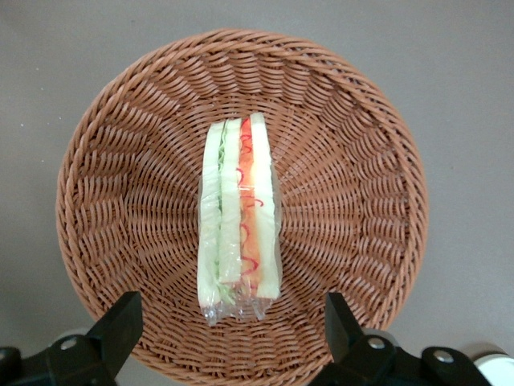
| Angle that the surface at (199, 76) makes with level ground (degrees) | 62 |
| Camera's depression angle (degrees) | 83 |
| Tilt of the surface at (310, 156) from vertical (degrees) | 84 |
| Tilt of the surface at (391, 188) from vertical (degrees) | 27 |
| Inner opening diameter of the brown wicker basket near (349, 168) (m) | 0.270 |
